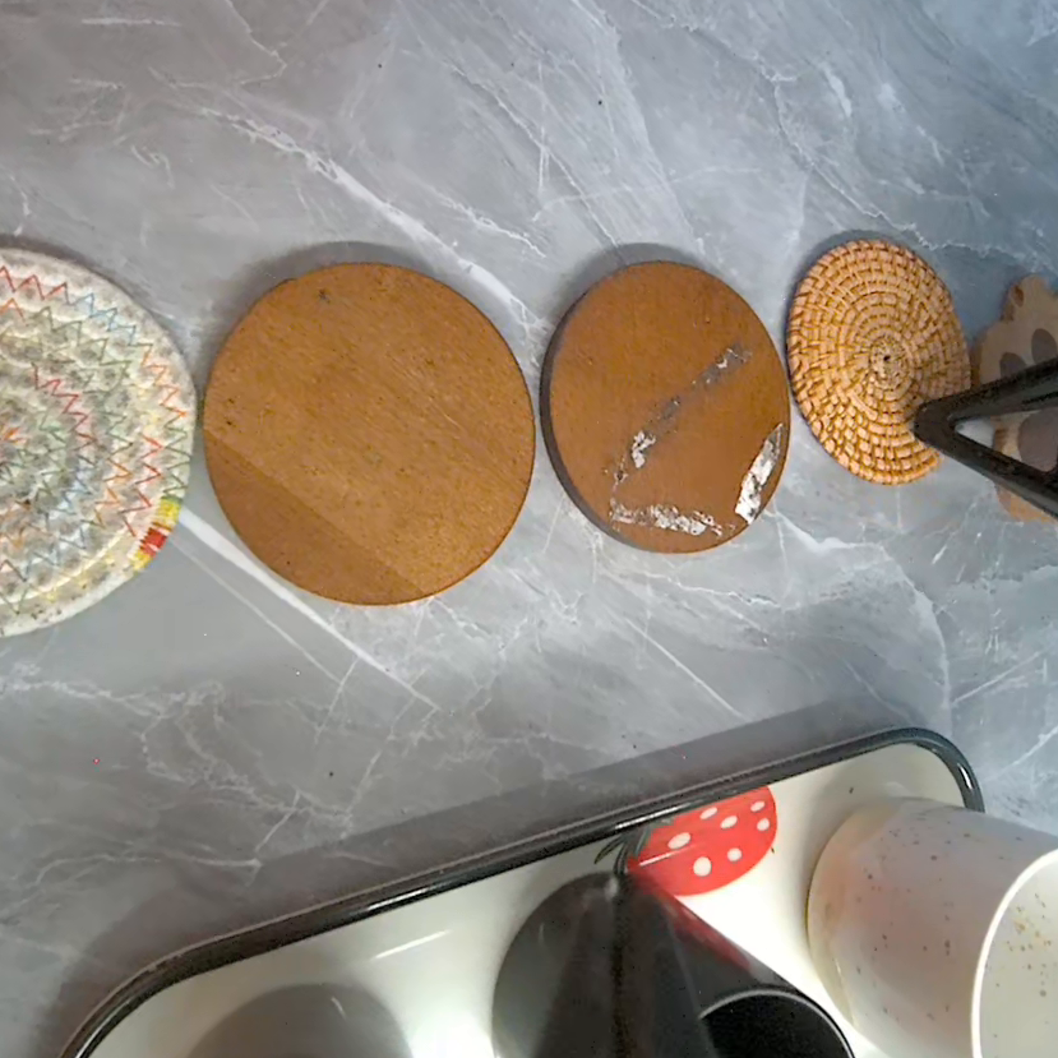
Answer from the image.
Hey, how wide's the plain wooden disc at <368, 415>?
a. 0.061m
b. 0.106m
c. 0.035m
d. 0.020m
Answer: b. 0.106m
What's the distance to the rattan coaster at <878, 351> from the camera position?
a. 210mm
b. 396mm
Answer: b. 396mm
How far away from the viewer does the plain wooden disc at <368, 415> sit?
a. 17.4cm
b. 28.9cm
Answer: b. 28.9cm
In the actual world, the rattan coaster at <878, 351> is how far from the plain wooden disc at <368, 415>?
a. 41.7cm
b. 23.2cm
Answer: b. 23.2cm
